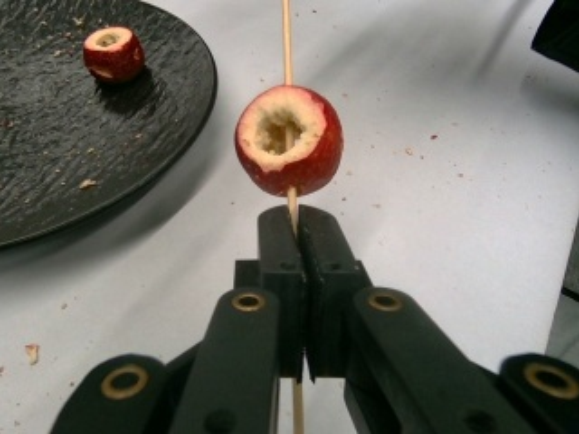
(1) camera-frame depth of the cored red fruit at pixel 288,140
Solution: Depth: 99 millimetres.
